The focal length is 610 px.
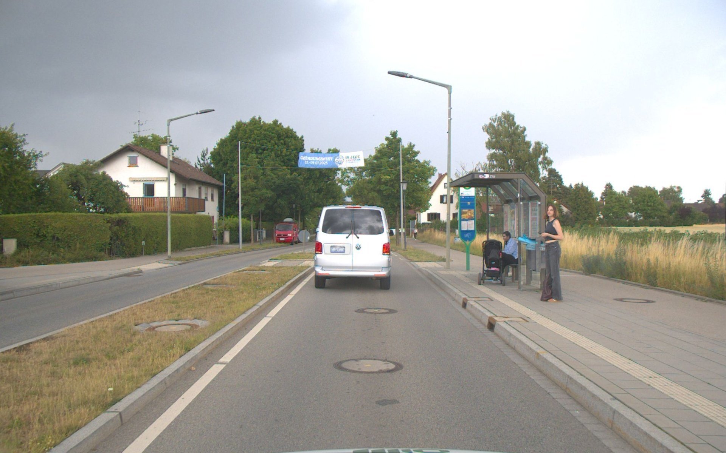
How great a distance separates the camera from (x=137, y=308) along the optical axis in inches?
420

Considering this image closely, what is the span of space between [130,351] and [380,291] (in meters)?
7.93

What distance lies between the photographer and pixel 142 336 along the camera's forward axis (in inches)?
317

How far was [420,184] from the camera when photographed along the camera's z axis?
5573 cm

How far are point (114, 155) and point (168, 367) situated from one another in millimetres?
52213

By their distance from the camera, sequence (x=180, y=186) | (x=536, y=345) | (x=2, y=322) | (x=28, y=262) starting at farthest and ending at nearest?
1. (x=180, y=186)
2. (x=28, y=262)
3. (x=2, y=322)
4. (x=536, y=345)

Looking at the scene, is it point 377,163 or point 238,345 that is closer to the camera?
point 238,345

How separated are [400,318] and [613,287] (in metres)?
6.82

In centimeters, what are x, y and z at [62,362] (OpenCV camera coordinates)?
(-336, 146, 668)

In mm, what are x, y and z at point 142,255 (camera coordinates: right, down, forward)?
(-11517, 1573, 31067)

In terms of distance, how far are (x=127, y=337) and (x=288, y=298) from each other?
194 inches

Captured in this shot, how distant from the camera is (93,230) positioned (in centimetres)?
2702

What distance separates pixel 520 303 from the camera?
11084mm

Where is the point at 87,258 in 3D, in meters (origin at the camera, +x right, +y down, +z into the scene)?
(-12.10, 1.45, 26.26)

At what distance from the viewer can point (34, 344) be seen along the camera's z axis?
763 cm

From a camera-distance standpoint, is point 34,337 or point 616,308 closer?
point 34,337

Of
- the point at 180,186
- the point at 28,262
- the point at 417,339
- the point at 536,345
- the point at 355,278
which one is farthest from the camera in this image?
the point at 180,186

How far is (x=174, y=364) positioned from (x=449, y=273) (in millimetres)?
12125

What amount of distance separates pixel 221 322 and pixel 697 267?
10467mm

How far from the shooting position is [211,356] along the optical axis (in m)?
7.00

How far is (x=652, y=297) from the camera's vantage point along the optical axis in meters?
12.6

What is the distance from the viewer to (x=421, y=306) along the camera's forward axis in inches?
466

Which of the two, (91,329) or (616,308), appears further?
(616,308)
